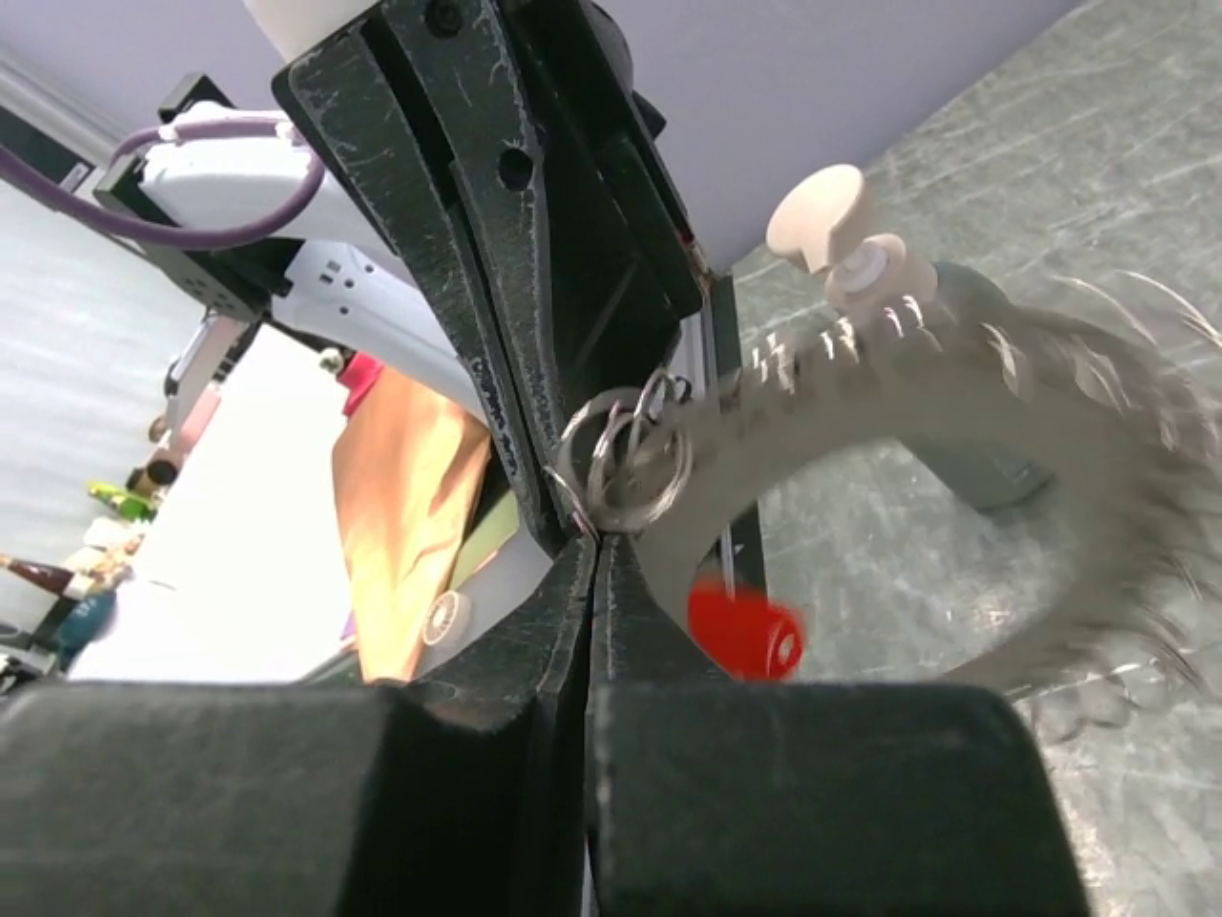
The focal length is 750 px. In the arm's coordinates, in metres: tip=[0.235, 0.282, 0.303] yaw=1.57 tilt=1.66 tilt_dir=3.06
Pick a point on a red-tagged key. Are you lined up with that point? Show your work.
Red-tagged key: at (749, 635)
Spot straight below the gripper: (1125, 892)
Gap right in the picture ~ 0.007 m (measured parallel to the ground, though from here the point appears left of the landing spot)
Gap up in the picture ~ -0.005 m (measured parallel to the ground, though from here the point appears above the landing spot)
Picture right, in the arm's axes = (cos(yaw), sin(yaw)) = (cos(1.57), sin(1.57)) = (0.001, 1.000)
Picture up, in the arm's axes = (-sin(yaw), cos(yaw)) = (-1.000, 0.001)
Move = gap right * picture right + gap up * picture up = 0.007 * (0.001, 1.000) + (-0.005) * (-1.000, 0.001) = (0.005, 0.007) m
Goal = tip + move = (0.235, 0.282) + (0.005, 0.007) = (0.240, 0.289) m
Length of the move = sqrt(0.005**2 + 0.007**2) = 0.009 m
Lined up (within 0.02 m)? 0.009 < 0.02, so yes
